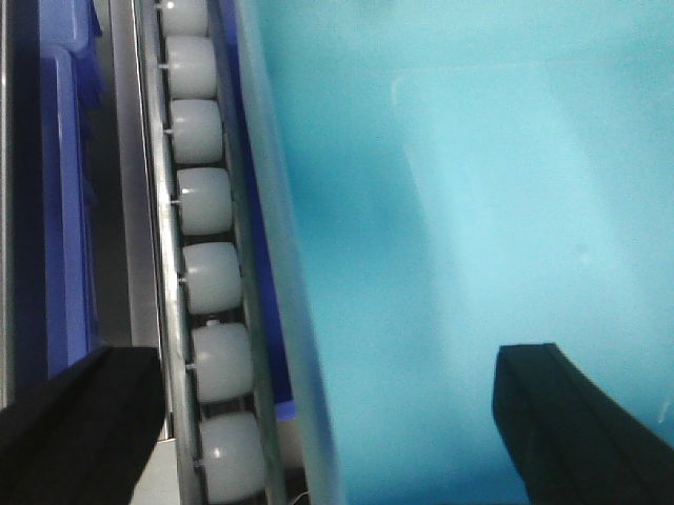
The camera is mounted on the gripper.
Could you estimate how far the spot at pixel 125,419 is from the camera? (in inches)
3.6 inches

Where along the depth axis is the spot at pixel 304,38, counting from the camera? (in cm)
22.1 centimeters

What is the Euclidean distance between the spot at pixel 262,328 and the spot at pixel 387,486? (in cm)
8.1 centimeters

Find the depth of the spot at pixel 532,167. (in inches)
9.8 inches

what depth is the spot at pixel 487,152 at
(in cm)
24.7 centimeters

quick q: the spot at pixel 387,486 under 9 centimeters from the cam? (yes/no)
no

